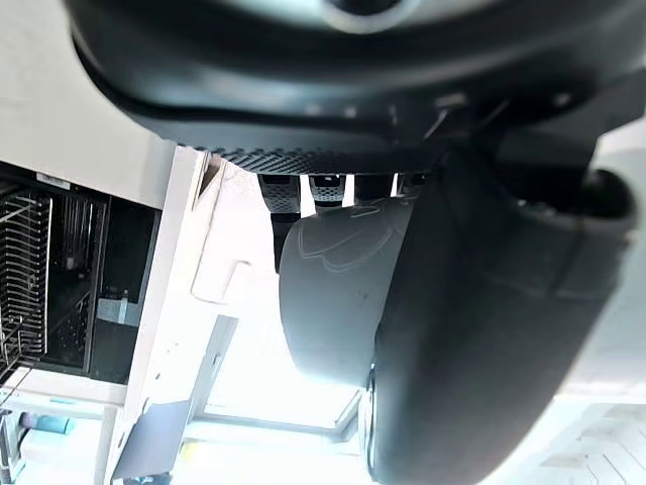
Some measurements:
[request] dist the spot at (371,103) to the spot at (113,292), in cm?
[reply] 93 centimetres
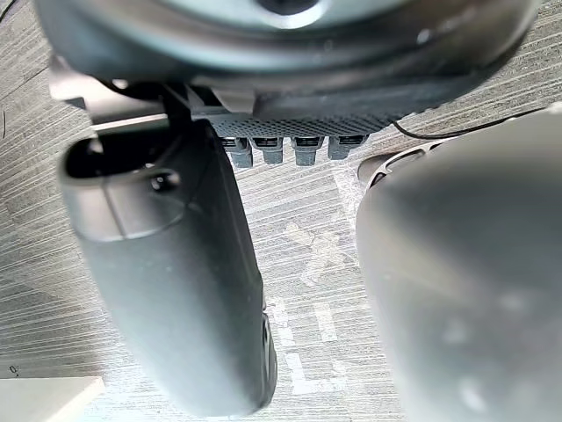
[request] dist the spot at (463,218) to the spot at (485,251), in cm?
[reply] 2 centimetres
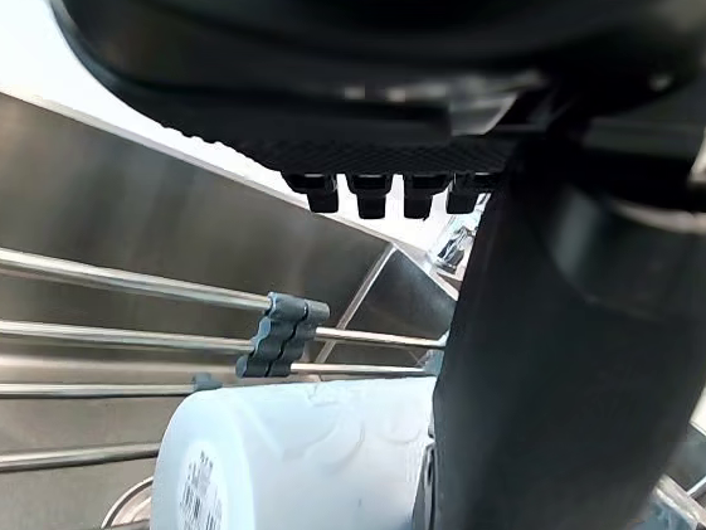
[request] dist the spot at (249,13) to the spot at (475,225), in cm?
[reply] 52 centimetres
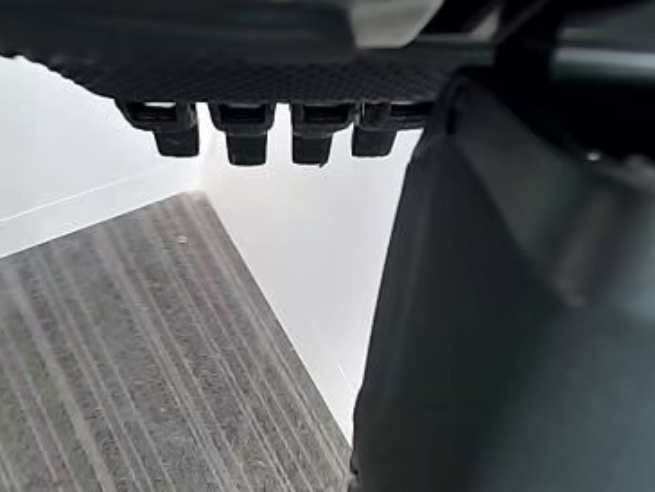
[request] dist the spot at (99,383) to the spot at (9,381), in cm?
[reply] 10 centimetres
